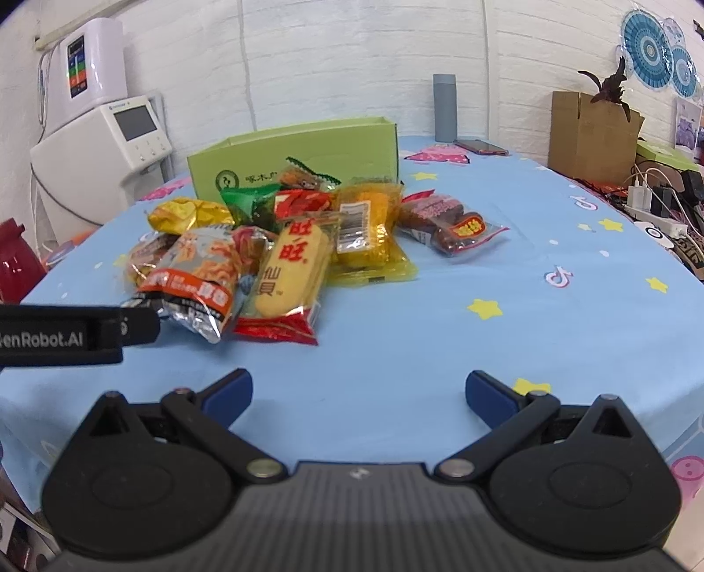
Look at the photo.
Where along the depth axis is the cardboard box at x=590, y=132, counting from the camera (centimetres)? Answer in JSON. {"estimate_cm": 66}
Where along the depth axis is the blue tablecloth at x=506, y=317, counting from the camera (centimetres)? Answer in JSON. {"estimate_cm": 20}
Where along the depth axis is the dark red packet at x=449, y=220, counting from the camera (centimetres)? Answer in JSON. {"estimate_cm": 29}
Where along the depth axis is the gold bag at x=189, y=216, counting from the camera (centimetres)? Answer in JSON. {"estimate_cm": 27}
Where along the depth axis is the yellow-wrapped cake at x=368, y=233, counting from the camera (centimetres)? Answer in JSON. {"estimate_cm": 24}
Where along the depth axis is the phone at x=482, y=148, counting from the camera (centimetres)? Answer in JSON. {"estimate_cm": 64}
